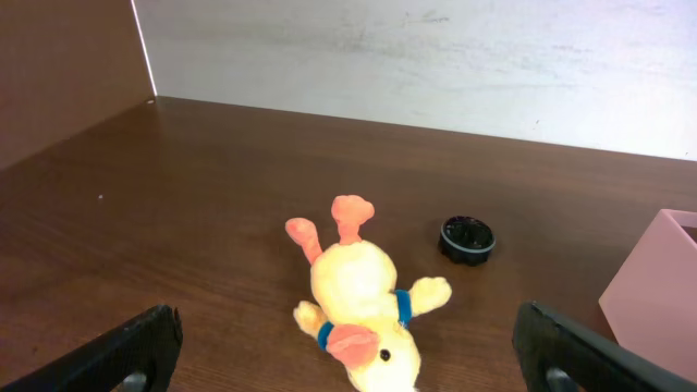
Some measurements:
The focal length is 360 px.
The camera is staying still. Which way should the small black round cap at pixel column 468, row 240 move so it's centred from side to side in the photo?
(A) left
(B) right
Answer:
A
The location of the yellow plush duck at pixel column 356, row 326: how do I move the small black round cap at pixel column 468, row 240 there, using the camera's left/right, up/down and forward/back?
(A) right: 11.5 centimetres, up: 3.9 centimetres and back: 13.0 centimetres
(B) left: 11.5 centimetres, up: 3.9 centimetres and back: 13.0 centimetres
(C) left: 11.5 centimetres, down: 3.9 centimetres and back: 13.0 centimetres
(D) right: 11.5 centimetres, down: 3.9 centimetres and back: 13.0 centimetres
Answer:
C
